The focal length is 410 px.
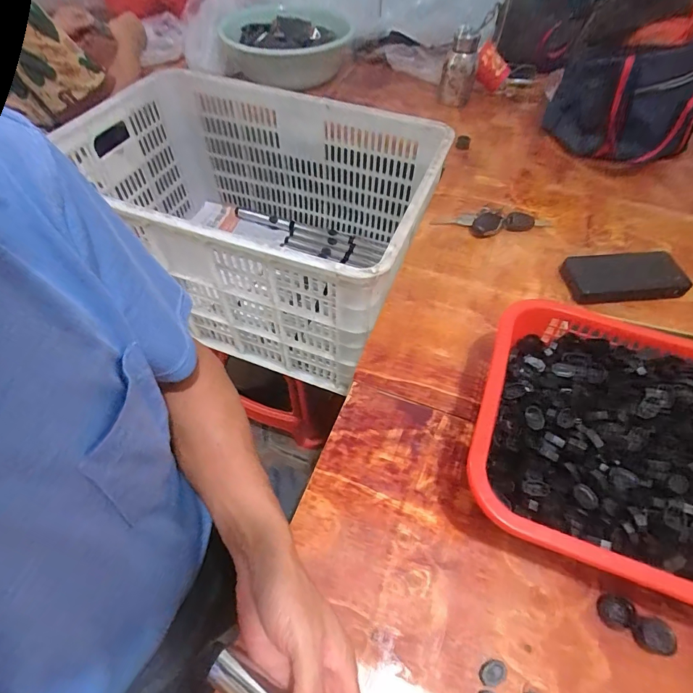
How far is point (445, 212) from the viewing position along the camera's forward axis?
0.68m

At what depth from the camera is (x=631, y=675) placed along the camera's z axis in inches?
13.08

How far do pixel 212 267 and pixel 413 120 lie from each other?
408mm

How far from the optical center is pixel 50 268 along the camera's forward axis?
9.19 inches

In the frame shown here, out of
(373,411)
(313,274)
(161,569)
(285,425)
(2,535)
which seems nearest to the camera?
(2,535)

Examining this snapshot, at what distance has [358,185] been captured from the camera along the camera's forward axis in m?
0.85

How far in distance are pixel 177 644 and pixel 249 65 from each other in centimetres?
105.4

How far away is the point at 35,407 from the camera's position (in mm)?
218

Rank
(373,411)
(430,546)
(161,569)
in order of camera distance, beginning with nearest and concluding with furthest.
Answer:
(161,569), (430,546), (373,411)

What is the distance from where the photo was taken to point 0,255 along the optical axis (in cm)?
20.8

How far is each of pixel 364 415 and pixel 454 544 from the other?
0.16 meters

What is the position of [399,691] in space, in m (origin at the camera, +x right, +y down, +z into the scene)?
(0.043, 0.276, 0.325)

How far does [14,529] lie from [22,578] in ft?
0.10

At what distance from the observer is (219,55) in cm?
96.0

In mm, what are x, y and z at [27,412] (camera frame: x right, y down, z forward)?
(-167, 35, 213)

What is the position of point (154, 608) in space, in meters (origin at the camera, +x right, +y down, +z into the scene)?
(-0.163, 0.222, 0.344)

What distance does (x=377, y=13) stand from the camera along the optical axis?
1.12m

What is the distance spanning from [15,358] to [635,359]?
503mm

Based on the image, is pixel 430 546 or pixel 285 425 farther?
pixel 285 425

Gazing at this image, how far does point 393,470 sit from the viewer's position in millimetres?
430

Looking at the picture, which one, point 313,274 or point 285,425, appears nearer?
point 313,274

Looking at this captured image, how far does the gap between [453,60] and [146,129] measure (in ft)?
2.00

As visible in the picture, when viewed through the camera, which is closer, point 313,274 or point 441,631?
point 441,631
